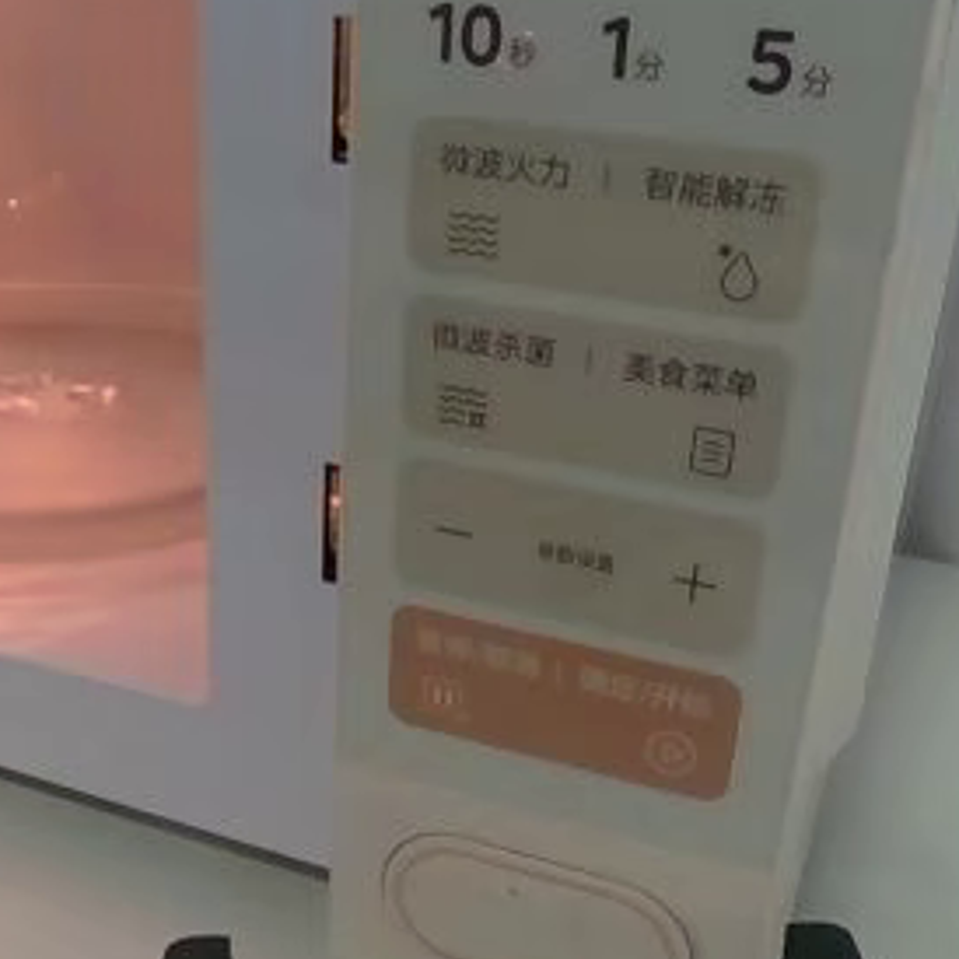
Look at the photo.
Q1. How far is the orange rectangular key from where the picture was taken in meters? Use a full sentence.
A1. The orange rectangular key is at a depth of 0.226 meters.

Q2. What is the length of the orange rectangular key at its widest or tallest, whichever is longer in meters? Use a full sentence.
A2. The length of the orange rectangular key is about 0.058 meters.

